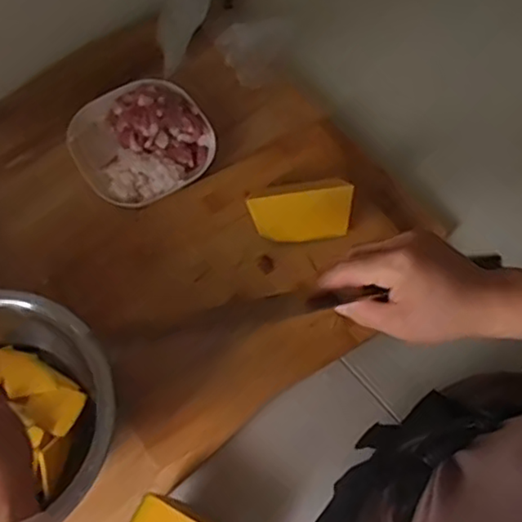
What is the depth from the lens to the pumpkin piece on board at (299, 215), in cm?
62.2
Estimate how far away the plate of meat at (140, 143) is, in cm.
66.9
